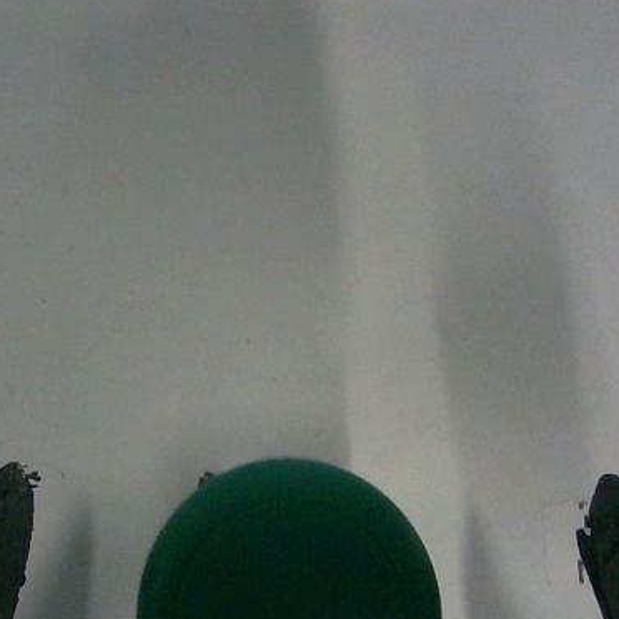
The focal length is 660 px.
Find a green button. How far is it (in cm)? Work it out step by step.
Location: (292, 606)
Endpoints: (140, 591), (438, 591)
Span in pixels = 438 − 140 = 298 px
Actual span ≈ 3.8 cm
Depth = focal length × actual span ÷ span in pixels = 660 × 3.8 ÷ 298 = 8.4 cm
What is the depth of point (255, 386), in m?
0.17
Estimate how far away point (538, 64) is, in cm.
20.0
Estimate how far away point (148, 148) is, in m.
0.19
